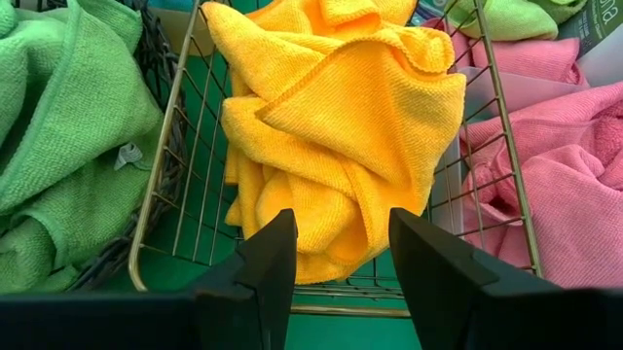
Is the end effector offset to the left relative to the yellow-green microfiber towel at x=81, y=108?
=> no
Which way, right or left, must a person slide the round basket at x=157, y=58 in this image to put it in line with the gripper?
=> right
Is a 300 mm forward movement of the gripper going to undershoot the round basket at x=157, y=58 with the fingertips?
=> no
